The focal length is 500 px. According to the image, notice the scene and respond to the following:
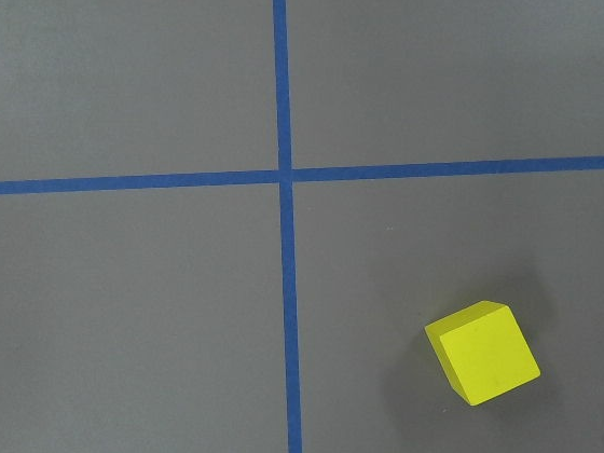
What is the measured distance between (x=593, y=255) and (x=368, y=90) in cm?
20.8

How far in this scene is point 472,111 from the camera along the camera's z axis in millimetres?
377

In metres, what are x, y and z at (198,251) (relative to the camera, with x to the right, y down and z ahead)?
(-0.078, 0.019, 0.379)

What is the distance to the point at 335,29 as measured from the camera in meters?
0.39

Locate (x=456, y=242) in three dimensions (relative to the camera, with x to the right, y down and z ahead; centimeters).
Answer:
(11.5, 1.2, 37.1)

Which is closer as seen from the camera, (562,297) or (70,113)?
(562,297)

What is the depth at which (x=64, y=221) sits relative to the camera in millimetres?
386

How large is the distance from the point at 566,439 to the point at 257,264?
0.853 feet

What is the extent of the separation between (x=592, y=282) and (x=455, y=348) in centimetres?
13.2

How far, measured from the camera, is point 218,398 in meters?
0.37

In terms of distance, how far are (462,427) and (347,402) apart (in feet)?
0.28

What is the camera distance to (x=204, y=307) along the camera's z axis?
376 mm

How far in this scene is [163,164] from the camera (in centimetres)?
38.5

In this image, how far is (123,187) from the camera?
38.6cm

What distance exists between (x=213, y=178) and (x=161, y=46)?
0.363 ft

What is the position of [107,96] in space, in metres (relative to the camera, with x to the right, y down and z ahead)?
(-0.150, -0.100, 0.391)

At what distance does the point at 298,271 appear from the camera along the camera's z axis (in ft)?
1.23

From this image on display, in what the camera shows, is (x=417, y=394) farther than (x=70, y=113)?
No

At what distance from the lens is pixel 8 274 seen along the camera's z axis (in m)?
0.39

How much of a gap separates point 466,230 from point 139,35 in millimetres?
292
